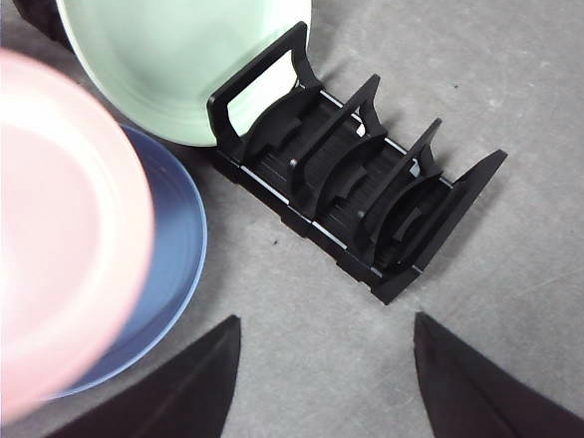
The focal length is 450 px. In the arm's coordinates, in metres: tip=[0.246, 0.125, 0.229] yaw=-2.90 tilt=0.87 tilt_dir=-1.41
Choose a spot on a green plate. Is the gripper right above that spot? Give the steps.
Green plate: at (157, 45)
Going straight down, the gripper lands at: (292, 408)
Gap right in the picture ≈ -0.109 m
Gap up in the picture ≈ 0.225 m
Picture right, in the arm's axes = (cos(yaw), sin(yaw)) = (cos(-2.90), sin(-2.90)) = (-0.971, -0.239)
Picture up, in the arm's axes = (-sin(yaw), cos(yaw)) = (0.239, -0.971)
Move = gap right · picture right + gap up · picture up = -0.109 · (-0.971, -0.239) + 0.225 · (0.239, -0.971) = (0.160, -0.192) m
Target = tip + move = (0.246, 0.125) + (0.160, -0.192) = (0.406, -0.067) m
Distance to move = √(0.160² + (-0.192)²) = 0.250 m
Lined up (within 0.02 m)? 0.250 ≥ 0.02, so no
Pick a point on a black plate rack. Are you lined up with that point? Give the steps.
Black plate rack: at (373, 202)
Going straight down, the gripper lands at: (292, 408)
Gap right in the picture ≈ 0.042 m
Gap up in the picture ≈ 0.115 m
Picture right, in the arm's axes = (cos(yaw), sin(yaw)) = (cos(-2.90), sin(-2.90)) = (-0.971, -0.239)
Picture up, in the arm's axes = (-sin(yaw), cos(yaw)) = (0.239, -0.971)
Move = gap right · picture right + gap up · picture up = 0.042 · (-0.971, -0.239) + 0.115 · (0.239, -0.971) = (-0.013, -0.122) m
Target = tip + move = (0.246, 0.125) + (-0.013, -0.122) = (0.233, 0.003) m
Distance to move = √((-0.013)² + (-0.122)²) = 0.123 m
Lined up (within 0.02 m)? 0.123 ≥ 0.02, so no
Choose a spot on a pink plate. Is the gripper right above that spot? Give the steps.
Pink plate: at (76, 241)
Going straight down, the gripper lands at: (292, 408)
Gap right in the picture ≈ -0.139 m
Gap up in the picture ≈ 0.086 m
Picture right, in the arm's axes = (cos(yaw), sin(yaw)) = (cos(-2.90), sin(-2.90)) = (-0.971, -0.239)
Picture up, in the arm's axes = (-sin(yaw), cos(yaw)) = (0.239, -0.971)
Move = gap right · picture right + gap up · picture up = -0.139 · (-0.971, -0.239) + 0.086 · (0.239, -0.971) = (0.156, -0.050) m
Target = tip + move = (0.246, 0.125) + (0.156, -0.050) = (0.402, 0.075) m
Distance to move = √(0.156² + (-0.050)²) = 0.164 m
Lined up (within 0.02 m)? 0.164 ≥ 0.02, so no
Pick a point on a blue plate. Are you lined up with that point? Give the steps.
Blue plate: at (180, 217)
Going straight down, the gripper lands at: (292, 408)
Gap right in the picture ≈ -0.088 m
Gap up in the picture ≈ 0.124 m
Picture right, in the arm's axes = (cos(yaw), sin(yaw)) = (cos(-2.90), sin(-2.90)) = (-0.971, -0.239)
Picture up, in the arm's axes = (-sin(yaw), cos(yaw)) = (0.239, -0.971)
Move = gap right · picture right + gap up · picture up = -0.088 · (-0.971, -0.239) + 0.124 · (0.239, -0.971) = (0.115, -0.099) m
Target = tip + move = (0.246, 0.125) + (0.115, -0.099) = (0.361, 0.026) m
Distance to move = √(0.115² + (-0.099)²) = 0.152 m
Lined up (within 0.02 m)? 0.152 ≥ 0.02, so no
